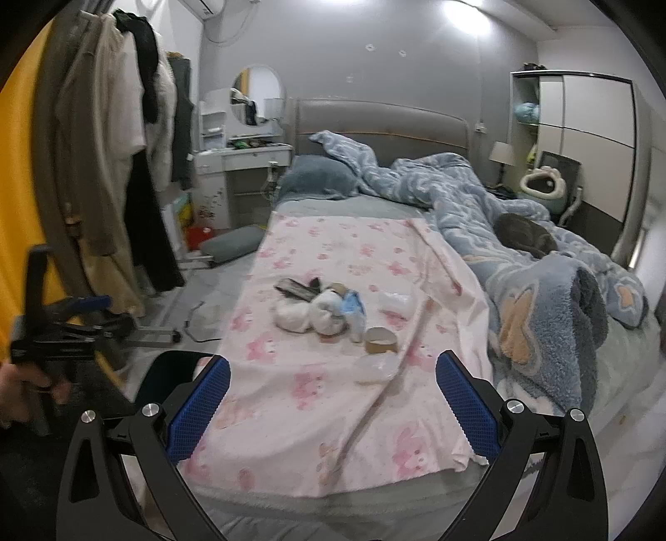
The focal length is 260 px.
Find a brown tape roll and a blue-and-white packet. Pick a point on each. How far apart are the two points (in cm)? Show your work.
Brown tape roll: pixel (380, 340), depth ≈ 34.1 cm
Blue-and-white packet: pixel (354, 310), depth ≈ 36.4 cm
Gap across the image ≈ 5.2 cm
Depth gap = 36.4 − 34.1 = 2.3 cm
Distance = √(gap across the image² + depth gap²) = √(5.2² + 2.3²) = 5.7 cm
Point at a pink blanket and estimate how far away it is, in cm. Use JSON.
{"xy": [316, 408], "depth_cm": 27.3}
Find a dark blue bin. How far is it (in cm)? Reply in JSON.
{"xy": [167, 371], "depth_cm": 52.6}
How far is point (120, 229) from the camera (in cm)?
53.5
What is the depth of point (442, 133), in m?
1.738
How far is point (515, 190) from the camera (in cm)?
205.0
